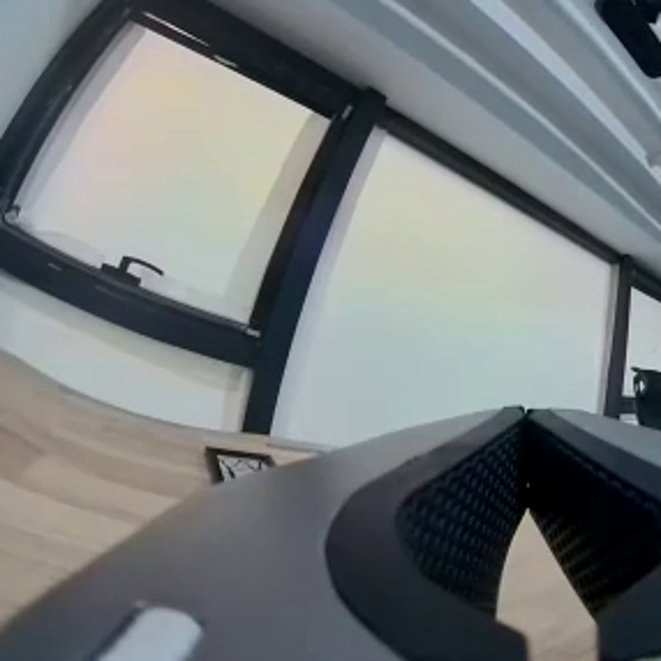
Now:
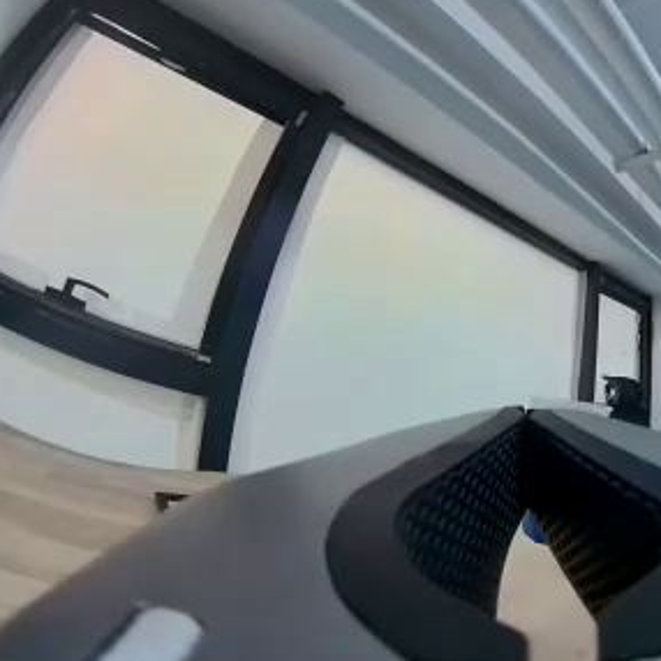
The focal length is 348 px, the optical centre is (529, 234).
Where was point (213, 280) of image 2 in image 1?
[264, 262]
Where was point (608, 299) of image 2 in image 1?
[640, 293]
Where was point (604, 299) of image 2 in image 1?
[636, 293]
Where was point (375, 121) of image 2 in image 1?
[417, 116]
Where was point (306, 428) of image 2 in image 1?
[345, 404]
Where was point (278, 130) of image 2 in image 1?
[325, 123]
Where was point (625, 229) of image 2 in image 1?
[658, 224]
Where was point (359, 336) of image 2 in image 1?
[398, 319]
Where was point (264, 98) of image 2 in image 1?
[311, 92]
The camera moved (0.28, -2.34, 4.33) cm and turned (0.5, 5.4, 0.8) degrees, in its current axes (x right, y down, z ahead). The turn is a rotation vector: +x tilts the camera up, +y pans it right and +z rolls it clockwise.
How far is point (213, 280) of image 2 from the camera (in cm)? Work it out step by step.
Match in image 1: (264, 262)
Lens distortion: too large to triangulate
Depth by eye ≈ 73.8 cm
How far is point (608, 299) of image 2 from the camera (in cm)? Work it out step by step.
Match in image 1: (640, 293)
Lens distortion: small
With the camera's turn undone = (640, 293) rotated by (-0.5, -5.4, -0.8) degrees = (606, 293)
Shift in y = 293 - 299 = -6 px, too small to triangulate
Depth by eye ≈ 229.0 cm
